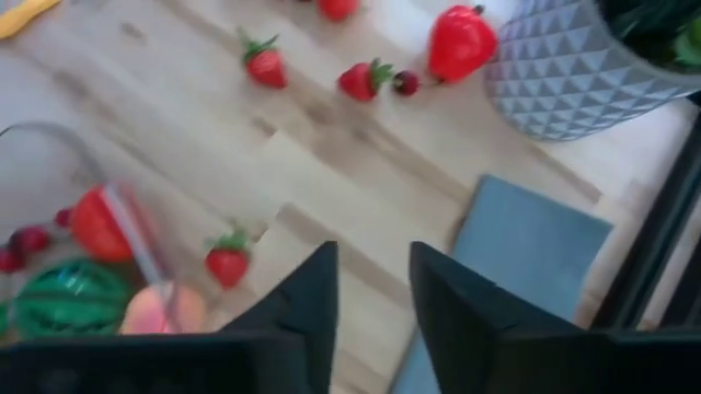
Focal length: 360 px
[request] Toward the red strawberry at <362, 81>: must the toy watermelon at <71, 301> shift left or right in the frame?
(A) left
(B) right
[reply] B
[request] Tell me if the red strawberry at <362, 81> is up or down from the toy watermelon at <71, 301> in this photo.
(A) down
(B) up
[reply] B
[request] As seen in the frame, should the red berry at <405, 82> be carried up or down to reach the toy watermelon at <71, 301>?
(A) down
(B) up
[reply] A
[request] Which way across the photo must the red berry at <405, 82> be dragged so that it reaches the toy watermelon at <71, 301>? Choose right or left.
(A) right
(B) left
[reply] B
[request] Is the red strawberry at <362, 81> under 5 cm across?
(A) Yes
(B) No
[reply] A
